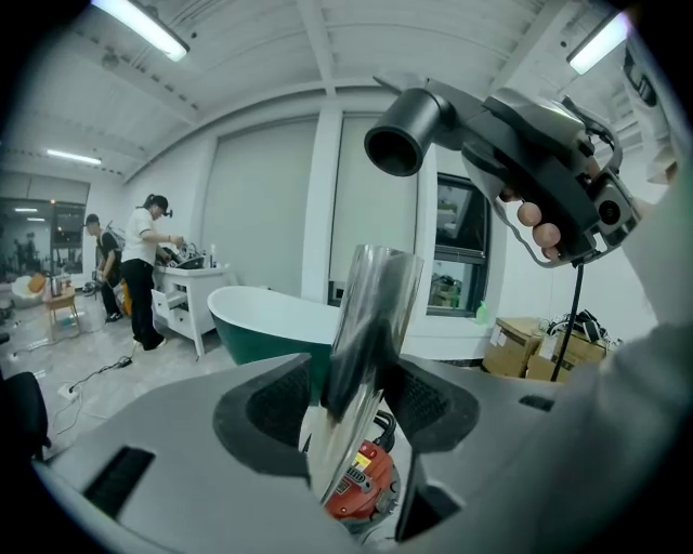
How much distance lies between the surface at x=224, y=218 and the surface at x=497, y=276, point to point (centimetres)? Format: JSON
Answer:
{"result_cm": 297}
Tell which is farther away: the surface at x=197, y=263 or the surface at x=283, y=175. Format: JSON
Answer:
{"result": "surface at x=283, y=175"}
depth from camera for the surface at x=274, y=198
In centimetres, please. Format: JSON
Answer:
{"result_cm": 151}
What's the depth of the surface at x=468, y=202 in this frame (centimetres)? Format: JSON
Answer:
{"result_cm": 139}
